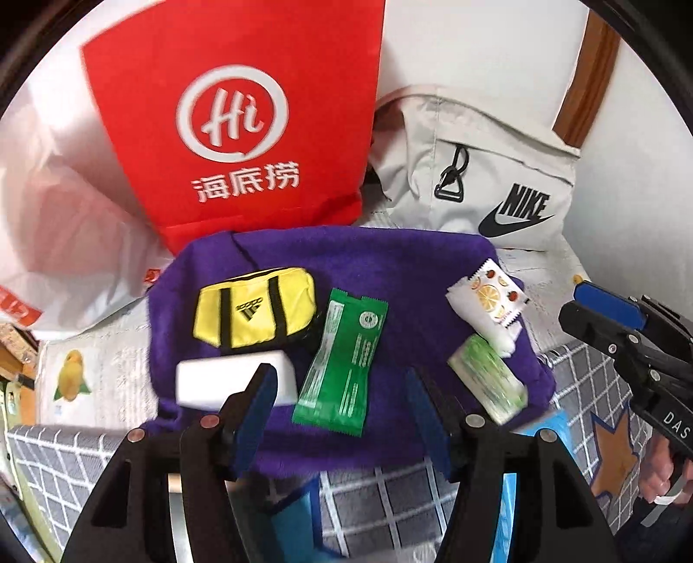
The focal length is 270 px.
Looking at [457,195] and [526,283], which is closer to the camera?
[457,195]

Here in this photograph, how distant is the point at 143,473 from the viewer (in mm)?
46

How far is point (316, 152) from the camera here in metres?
0.199

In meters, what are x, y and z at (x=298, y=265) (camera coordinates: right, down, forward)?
(-0.044, -0.036, 0.265)

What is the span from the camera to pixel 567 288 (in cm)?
29.8

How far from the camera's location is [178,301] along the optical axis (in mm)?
208

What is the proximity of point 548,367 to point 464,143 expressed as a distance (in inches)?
9.92

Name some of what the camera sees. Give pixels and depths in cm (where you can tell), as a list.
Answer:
- white block [217,381]: 15.3 cm
- green tissue pack [490,381]: 17.8 cm
- red paper bag [243,130]: 16.4 cm
- white plastic bag [65,243]
- fruit-print sachet [498,295]: 23.7 cm
- green packet [347,360]: 21.8 cm

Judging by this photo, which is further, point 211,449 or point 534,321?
point 534,321

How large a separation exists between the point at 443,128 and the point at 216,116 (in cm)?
21.2

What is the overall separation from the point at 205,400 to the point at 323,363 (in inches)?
3.91

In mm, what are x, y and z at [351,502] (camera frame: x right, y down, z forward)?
(7, 159, 166)

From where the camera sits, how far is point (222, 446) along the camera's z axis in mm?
66

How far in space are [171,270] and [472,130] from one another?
33.2 cm

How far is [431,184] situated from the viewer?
0.819 ft

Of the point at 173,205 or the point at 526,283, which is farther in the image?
the point at 526,283

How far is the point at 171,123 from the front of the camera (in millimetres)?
137

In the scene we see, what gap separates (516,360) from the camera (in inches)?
8.44
